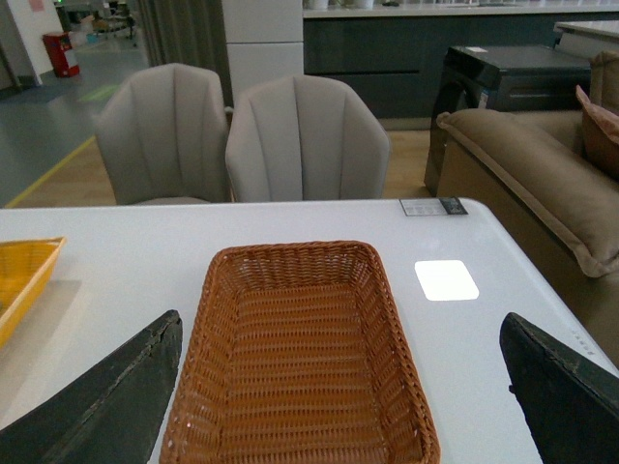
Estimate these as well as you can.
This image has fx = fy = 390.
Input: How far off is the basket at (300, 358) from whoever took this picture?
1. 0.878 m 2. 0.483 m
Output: 2
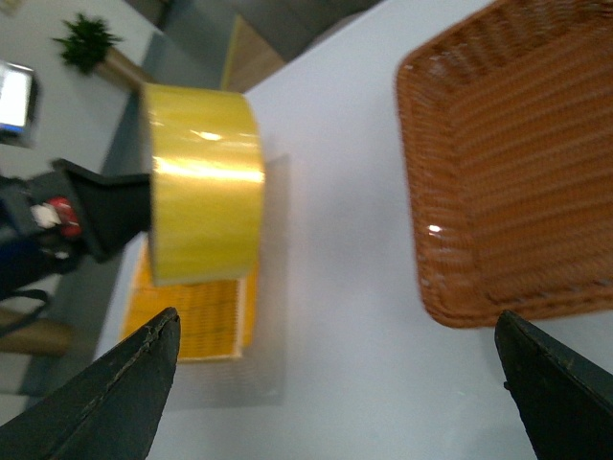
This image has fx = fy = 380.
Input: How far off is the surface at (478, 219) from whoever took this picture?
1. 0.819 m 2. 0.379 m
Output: 2
